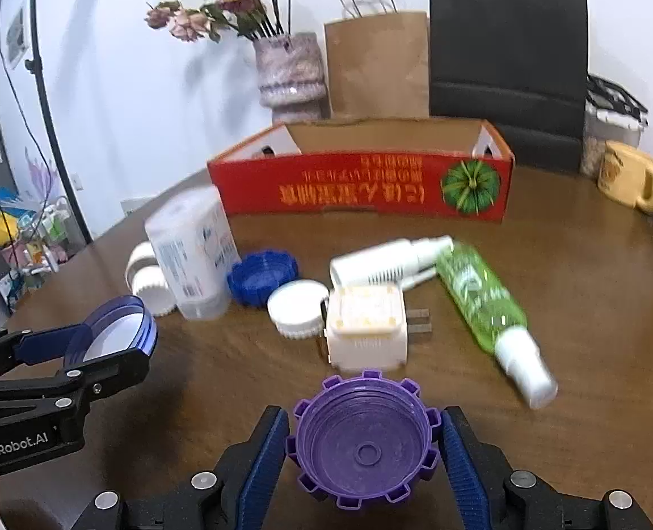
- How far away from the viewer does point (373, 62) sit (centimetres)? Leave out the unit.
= 55.2
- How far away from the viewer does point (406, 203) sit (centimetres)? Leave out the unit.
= 33.8
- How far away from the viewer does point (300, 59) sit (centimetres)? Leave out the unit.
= 56.4
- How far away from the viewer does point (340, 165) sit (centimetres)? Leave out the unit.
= 33.4
